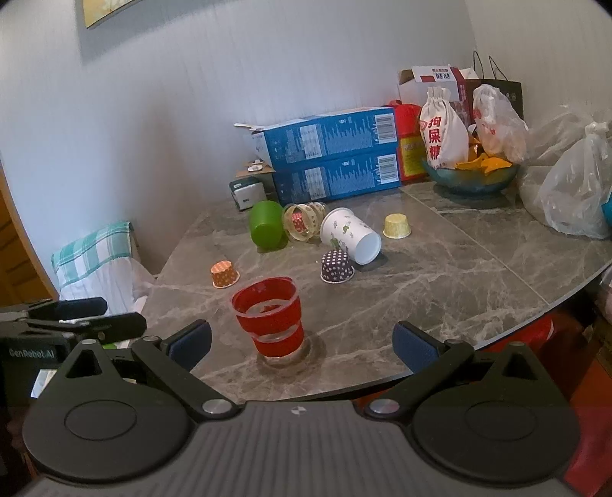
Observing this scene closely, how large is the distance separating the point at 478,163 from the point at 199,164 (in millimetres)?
789

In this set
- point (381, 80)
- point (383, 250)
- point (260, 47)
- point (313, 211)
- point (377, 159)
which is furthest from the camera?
point (381, 80)

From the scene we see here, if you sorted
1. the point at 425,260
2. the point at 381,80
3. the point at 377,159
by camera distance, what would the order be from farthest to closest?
the point at 381,80
the point at 377,159
the point at 425,260

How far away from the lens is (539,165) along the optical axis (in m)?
0.407

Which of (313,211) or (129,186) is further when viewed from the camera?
(129,186)

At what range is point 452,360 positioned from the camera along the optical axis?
75 millimetres

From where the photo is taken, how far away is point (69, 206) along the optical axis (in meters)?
0.825

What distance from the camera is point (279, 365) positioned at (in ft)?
0.955

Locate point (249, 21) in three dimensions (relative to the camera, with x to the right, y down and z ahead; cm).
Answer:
(-17.0, -72.4, 64.9)

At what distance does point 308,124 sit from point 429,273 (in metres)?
0.423

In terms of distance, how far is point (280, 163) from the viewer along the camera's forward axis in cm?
62.9

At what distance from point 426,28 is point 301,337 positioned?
105.4cm

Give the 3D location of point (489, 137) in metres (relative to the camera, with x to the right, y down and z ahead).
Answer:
(0.377, -0.243, 0.457)

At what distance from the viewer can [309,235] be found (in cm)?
52.0

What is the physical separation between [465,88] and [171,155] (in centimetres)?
97.9

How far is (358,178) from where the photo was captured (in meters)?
0.663

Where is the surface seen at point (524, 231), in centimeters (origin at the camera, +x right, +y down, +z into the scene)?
(37.6, -4.1, 38.1)

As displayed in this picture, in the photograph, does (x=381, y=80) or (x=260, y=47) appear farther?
(x=381, y=80)

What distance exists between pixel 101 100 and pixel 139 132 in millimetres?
211

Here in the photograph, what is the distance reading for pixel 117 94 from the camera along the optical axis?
686 millimetres

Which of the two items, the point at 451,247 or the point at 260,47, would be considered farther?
the point at 260,47

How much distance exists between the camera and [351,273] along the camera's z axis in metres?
0.402

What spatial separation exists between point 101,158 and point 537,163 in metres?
1.256
